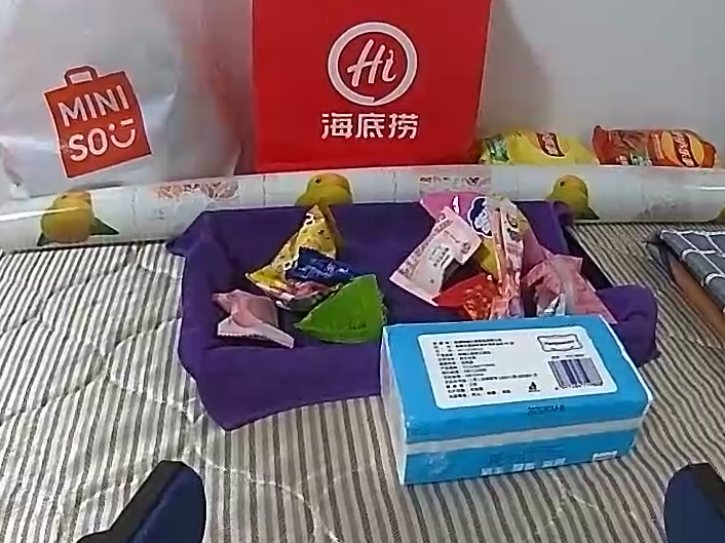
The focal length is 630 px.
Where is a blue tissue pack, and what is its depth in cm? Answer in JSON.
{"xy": [528, 392], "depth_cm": 36.8}
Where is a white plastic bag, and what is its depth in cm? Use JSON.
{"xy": [77, 22], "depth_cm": 43.8}
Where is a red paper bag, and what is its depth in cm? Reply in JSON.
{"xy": [369, 31], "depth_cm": 55.2}
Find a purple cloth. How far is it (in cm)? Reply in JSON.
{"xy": [242, 379], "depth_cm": 39.6}
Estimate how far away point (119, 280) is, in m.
0.512
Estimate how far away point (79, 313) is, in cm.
47.2
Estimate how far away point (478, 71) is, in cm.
60.4
